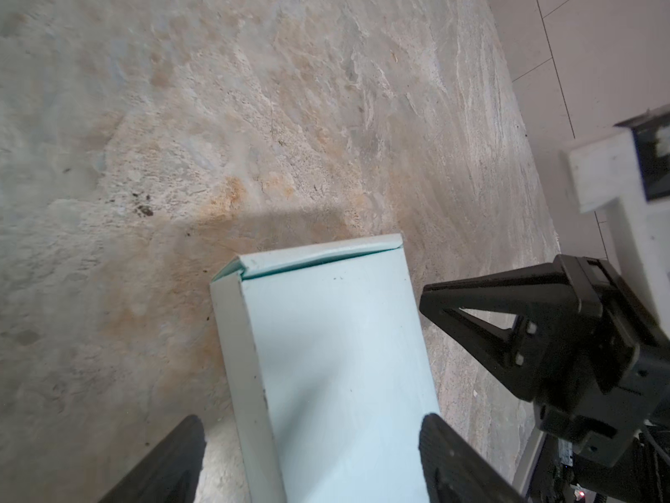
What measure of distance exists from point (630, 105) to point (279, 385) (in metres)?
0.66

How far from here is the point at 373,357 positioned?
13.8 cm

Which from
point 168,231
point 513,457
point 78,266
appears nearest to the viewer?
point 78,266

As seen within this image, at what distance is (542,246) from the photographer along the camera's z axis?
0.48 metres

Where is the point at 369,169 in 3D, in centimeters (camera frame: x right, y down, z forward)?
(2.5, -6.0, 23.0)

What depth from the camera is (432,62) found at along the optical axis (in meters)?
0.34

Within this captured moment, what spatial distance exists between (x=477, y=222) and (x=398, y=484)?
27.7 cm

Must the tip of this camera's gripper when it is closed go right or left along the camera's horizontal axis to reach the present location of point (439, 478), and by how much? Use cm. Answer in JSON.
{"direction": "right", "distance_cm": 3.9}

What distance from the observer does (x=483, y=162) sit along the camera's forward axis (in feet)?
1.25

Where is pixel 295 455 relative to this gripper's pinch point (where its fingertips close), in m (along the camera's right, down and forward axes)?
(-0.006, 0.016, 0.011)

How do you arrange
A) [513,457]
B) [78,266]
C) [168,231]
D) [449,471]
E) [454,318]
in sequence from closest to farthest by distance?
[449,471], [78,266], [168,231], [454,318], [513,457]

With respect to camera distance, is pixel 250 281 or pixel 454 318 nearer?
pixel 250 281

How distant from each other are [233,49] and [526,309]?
0.708 ft

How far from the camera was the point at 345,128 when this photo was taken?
0.722 ft

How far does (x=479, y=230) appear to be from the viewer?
1.117ft

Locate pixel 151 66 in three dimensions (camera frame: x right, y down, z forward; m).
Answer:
(-0.090, -0.084, 0.135)

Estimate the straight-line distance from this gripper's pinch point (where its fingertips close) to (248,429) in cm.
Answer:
4.1

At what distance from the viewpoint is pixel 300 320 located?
0.374 ft

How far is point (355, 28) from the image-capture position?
25.1 centimetres

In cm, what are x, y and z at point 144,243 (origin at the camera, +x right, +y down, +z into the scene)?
(-8.5, -0.3, 11.8)

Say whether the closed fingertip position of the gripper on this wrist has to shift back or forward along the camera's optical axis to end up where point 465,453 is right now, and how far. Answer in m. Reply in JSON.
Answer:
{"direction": "back", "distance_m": 0.020}

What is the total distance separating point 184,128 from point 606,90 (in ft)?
2.10

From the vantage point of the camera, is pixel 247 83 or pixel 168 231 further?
pixel 247 83

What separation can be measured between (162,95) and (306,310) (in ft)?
0.40

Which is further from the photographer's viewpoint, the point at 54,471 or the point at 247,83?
the point at 247,83

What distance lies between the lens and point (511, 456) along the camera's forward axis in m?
0.30

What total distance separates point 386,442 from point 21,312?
0.16 m
